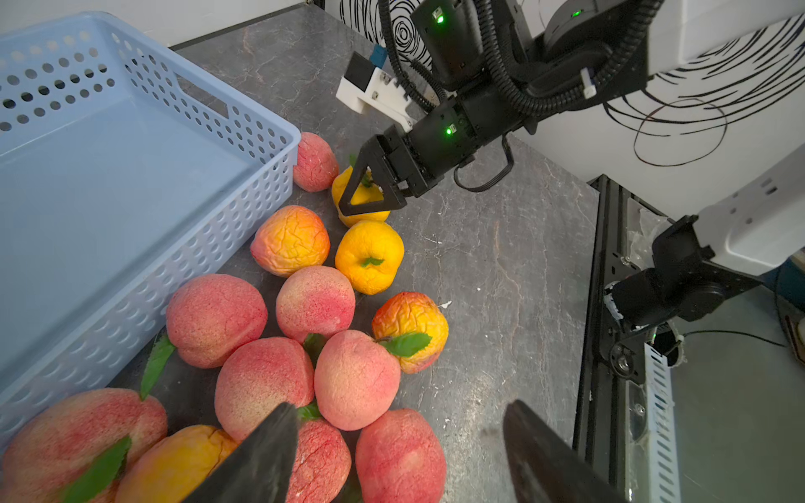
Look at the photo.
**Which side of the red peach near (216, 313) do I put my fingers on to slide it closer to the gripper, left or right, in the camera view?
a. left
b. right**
a.

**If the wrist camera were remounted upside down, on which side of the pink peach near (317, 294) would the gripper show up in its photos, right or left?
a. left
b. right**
a.

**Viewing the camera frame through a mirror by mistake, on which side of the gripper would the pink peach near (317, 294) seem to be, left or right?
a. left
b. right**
b.

